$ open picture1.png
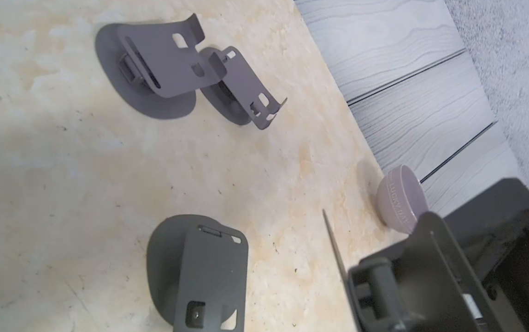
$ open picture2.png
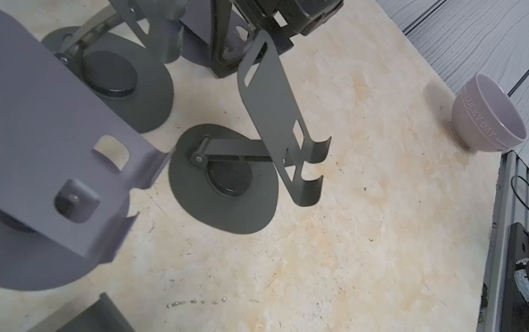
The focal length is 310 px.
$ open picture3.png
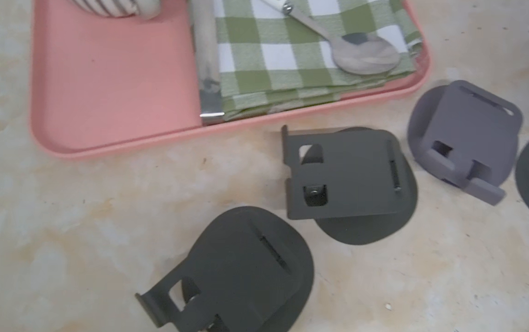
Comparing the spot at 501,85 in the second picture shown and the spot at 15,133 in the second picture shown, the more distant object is the spot at 501,85 in the second picture shown.
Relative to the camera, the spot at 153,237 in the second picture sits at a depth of 7.1 inches.
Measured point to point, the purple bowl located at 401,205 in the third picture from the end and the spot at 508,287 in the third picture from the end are 13.7 inches apart.
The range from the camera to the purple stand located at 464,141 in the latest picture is 8.4 inches.
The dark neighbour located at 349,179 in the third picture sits 7.9 inches from the camera.
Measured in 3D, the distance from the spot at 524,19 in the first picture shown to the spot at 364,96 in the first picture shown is 10.3 inches.
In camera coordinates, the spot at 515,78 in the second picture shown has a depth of 20.9 inches.
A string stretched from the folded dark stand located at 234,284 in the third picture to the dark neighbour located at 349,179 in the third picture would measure 3.8 inches.
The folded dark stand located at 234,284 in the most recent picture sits 7.1 inches from the camera.
